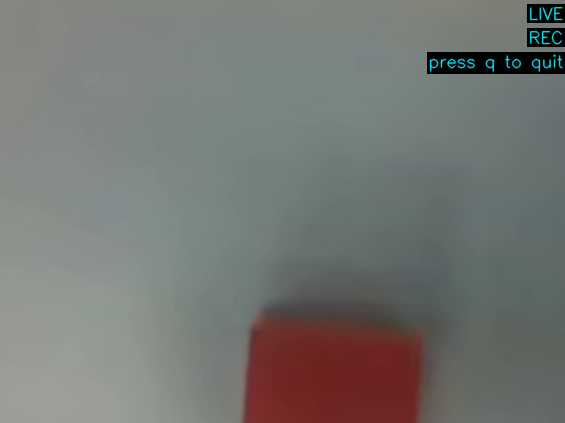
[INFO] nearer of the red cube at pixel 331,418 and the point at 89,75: red cube at pixel 331,418
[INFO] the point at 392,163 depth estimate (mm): 291
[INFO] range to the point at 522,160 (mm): 291
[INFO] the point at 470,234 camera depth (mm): 290
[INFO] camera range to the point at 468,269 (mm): 289
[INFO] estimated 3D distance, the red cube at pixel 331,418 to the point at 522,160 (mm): 90
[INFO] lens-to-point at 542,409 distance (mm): 287
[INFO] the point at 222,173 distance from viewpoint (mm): 291
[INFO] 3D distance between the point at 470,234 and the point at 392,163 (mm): 27
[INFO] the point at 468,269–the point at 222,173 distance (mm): 68
